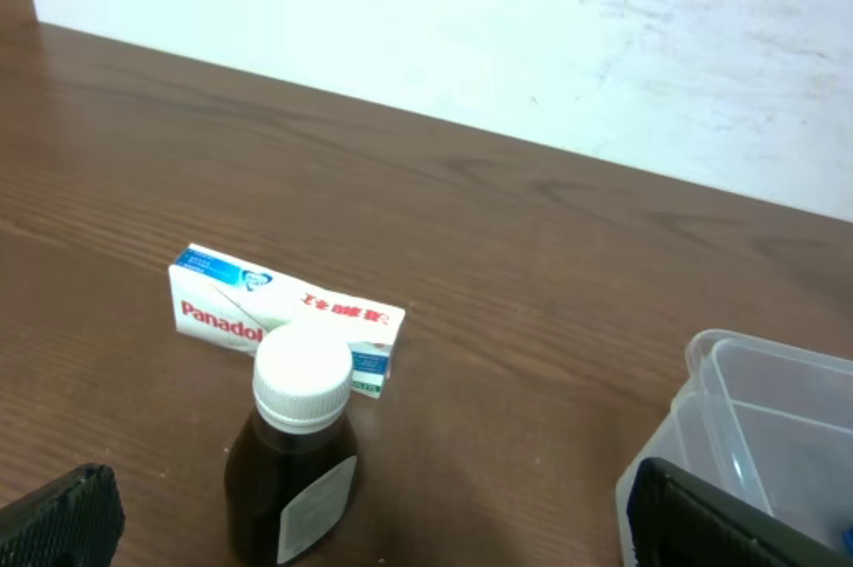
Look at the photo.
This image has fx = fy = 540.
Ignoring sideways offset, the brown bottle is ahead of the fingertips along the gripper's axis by 6.1 cm.
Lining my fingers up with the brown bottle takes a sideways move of 2.1 cm to the left.
